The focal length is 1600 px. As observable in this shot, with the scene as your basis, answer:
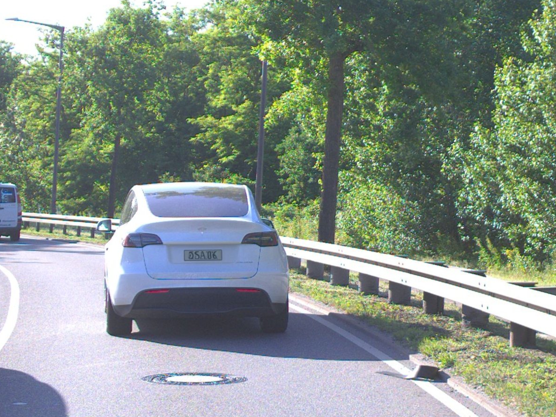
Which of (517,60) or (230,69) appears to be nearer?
(517,60)

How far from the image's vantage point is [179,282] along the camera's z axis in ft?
51.8

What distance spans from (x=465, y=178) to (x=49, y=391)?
28.4m

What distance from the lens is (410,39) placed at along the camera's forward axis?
26.2 meters

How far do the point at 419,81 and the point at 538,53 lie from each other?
37.7 ft

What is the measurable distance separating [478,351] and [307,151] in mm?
53266

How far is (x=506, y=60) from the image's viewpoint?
38924mm

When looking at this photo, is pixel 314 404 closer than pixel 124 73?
Yes

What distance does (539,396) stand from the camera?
1090cm

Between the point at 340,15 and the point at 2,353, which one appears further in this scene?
the point at 340,15

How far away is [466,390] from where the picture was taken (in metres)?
12.2

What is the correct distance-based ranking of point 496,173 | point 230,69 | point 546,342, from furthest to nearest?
point 230,69 → point 496,173 → point 546,342

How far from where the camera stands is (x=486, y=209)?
116 ft

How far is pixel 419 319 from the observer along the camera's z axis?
690 inches

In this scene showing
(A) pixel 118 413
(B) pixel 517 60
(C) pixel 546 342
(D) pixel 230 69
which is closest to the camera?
(A) pixel 118 413

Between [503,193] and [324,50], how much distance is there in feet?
26.1

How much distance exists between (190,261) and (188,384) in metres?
3.09

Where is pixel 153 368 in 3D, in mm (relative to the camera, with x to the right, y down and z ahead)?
(-1065, 1365, 13756)

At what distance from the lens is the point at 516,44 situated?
39.0 metres

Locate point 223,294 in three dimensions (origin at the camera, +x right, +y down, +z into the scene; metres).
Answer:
(-0.53, 0.84, 15.81)

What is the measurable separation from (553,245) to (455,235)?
4433 mm

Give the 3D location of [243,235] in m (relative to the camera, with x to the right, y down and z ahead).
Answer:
(-0.34, 0.26, 15.88)

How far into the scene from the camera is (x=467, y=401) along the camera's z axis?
11.7 meters
